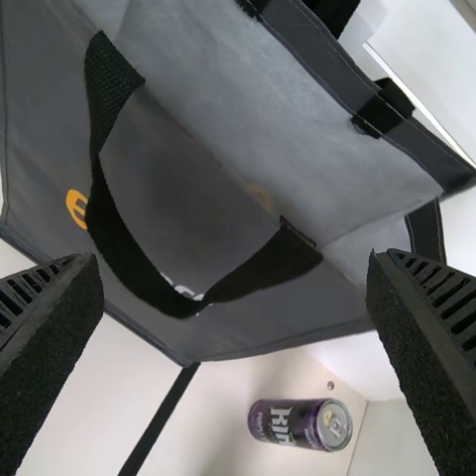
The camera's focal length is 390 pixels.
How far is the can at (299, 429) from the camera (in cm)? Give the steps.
Real size ≈ 5.2 cm
Edge pixels: (299, 400), (299, 446)
Size in the image = 446 − 400 = 46 px
Depth = focal length × real size / size in the image = 390 × 5.2 / 46 = 44.1 cm
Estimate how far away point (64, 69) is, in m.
0.213
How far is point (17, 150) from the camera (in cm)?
30.7
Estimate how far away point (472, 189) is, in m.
0.314
